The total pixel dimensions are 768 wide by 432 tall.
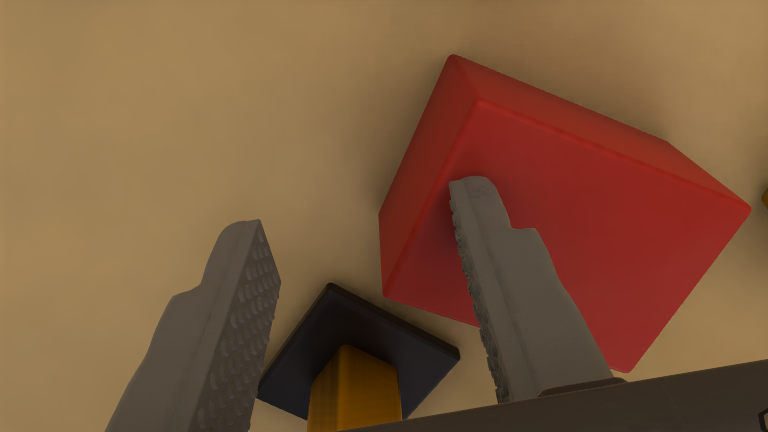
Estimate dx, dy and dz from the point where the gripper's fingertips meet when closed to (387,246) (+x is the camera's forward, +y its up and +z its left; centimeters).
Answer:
(2.2, -0.4, -0.7)

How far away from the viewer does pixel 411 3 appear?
175mm

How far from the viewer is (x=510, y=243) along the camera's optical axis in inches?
4.50

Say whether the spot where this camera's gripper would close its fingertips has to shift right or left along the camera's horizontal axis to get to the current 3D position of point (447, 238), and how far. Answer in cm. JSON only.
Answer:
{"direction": "right", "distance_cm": 2.2}

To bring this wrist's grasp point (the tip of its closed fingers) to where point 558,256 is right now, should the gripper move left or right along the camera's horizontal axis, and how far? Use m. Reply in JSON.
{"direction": "right", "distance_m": 0.052}

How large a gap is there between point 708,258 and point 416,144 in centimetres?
8.6

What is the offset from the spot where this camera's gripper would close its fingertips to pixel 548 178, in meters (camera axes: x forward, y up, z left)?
(-0.006, 0.014, -0.046)

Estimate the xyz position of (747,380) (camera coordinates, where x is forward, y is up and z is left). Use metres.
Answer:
(0.060, -0.017, -0.037)

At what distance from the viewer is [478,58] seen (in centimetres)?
18.3

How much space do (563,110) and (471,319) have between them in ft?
0.21

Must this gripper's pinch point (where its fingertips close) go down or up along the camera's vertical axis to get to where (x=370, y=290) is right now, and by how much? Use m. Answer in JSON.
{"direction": "down", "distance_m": 0.023}

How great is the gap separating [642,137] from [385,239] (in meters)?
0.08

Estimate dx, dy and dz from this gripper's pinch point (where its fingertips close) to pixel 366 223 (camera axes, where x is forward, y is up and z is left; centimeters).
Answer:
(5.5, 0.2, 0.0)

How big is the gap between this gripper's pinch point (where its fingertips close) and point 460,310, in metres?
0.04

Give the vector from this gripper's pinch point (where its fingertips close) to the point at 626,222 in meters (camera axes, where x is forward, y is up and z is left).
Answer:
(0.001, 0.003, -0.068)

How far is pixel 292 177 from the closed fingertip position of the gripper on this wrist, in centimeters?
5.5

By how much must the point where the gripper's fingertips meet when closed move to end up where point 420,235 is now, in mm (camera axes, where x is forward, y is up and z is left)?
(1, -1, -15)

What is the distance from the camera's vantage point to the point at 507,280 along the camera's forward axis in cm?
10.4

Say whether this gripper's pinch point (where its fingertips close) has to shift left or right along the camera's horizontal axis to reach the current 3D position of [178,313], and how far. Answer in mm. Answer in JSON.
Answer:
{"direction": "left", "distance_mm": 34}

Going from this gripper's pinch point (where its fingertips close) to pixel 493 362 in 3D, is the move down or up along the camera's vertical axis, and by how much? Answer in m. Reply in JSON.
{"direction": "down", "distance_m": 0.019}
